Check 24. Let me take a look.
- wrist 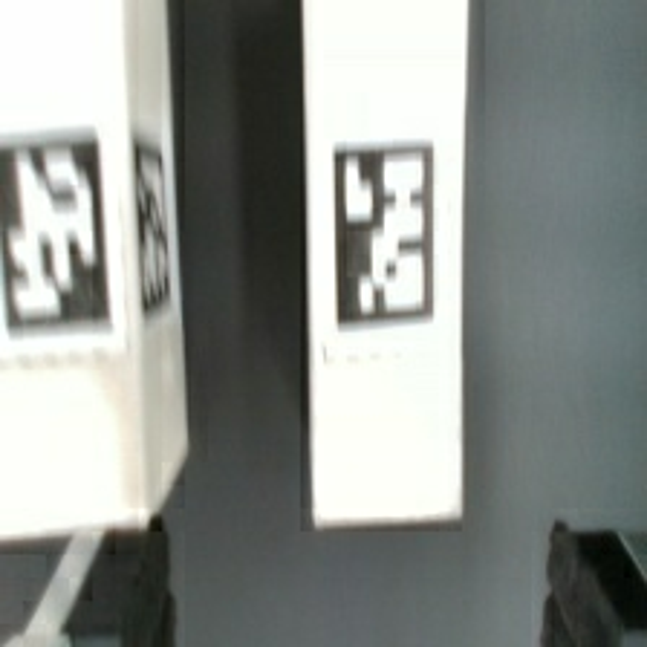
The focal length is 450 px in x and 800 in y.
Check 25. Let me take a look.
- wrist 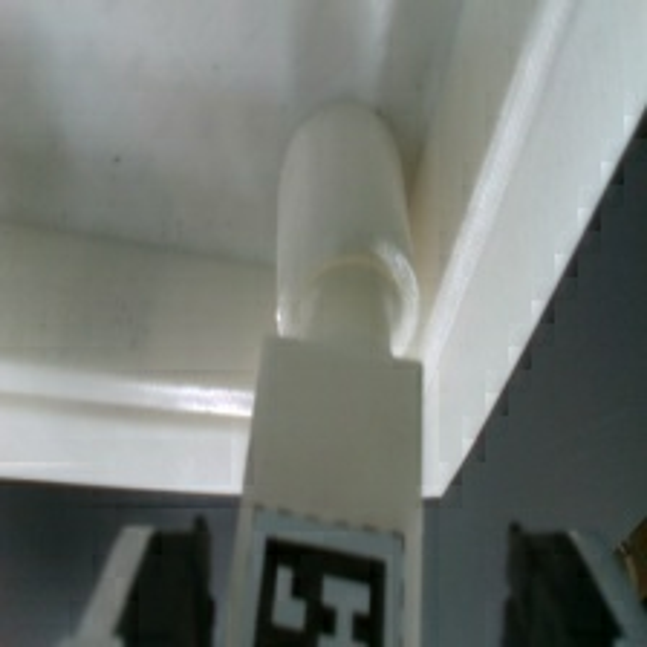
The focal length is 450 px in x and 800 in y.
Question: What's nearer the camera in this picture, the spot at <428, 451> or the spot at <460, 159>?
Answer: spot at <460, 159>

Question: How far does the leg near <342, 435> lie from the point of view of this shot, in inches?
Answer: 3.2

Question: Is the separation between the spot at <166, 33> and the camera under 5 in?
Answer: yes

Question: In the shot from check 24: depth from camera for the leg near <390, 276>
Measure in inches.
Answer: 3.5

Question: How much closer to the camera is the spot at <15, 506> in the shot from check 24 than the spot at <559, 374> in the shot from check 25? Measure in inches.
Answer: 3.5

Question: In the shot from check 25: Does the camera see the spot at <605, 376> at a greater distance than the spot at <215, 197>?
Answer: yes

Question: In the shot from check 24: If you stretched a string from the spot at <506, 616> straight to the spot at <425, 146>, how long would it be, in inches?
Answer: 3.3

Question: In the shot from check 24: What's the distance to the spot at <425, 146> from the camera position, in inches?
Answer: 3.4

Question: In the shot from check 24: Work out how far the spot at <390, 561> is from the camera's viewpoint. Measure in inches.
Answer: 4.9

